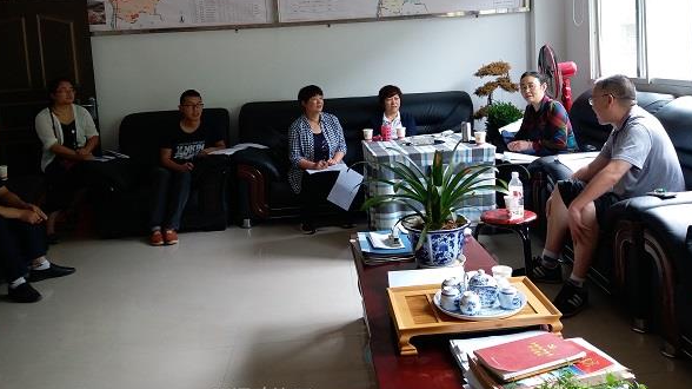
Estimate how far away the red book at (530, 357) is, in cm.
179.8
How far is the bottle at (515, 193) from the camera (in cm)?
331.1
